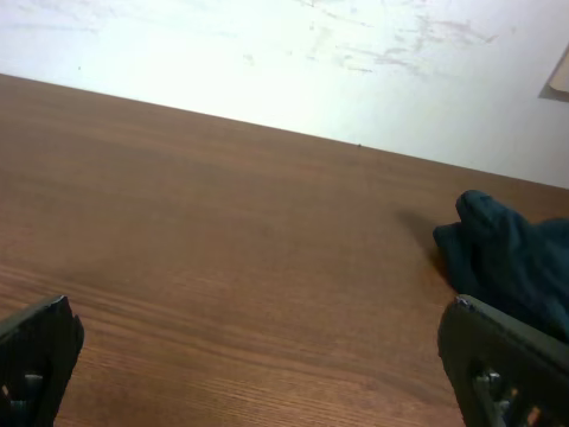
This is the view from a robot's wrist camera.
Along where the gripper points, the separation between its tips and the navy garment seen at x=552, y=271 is 177 mm.
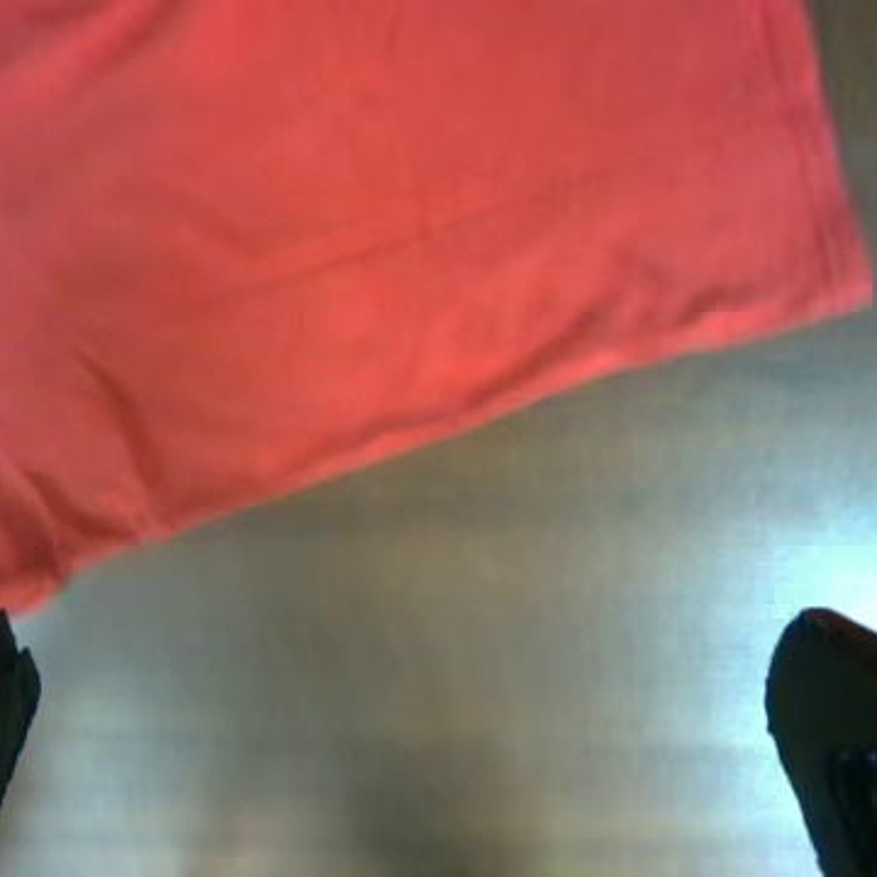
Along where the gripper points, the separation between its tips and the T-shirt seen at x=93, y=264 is 310 mm.
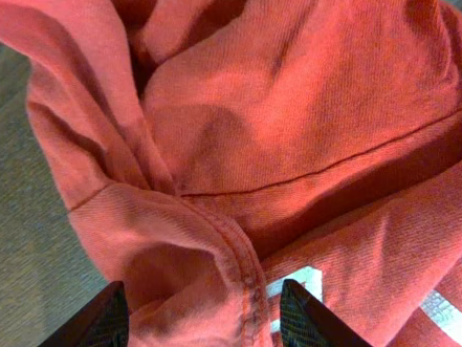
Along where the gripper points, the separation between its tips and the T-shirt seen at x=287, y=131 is 34 mm.
